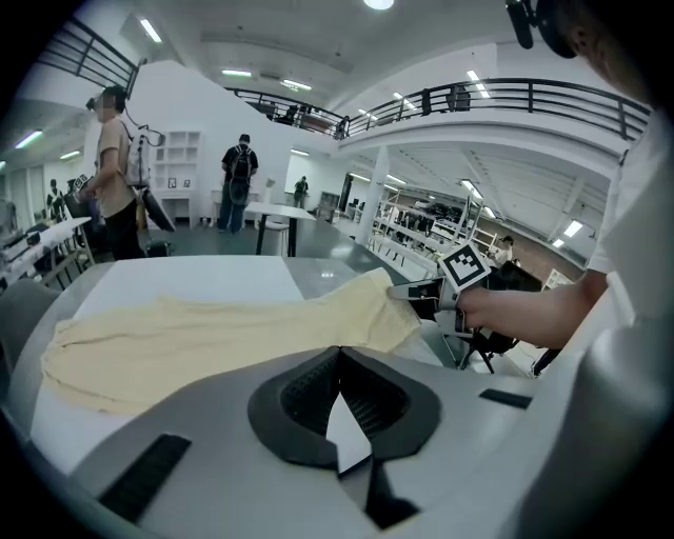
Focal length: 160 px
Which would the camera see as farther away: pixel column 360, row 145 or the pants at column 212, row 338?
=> My answer is pixel column 360, row 145.
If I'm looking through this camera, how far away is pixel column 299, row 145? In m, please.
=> Somewhere near 4.499m.
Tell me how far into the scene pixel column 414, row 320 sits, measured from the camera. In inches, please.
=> I'd estimate 12.8in.
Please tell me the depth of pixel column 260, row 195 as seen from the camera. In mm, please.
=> 3185mm or so.
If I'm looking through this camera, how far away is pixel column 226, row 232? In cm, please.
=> Close to 267.8cm.
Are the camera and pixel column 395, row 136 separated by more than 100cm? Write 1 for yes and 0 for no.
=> 1
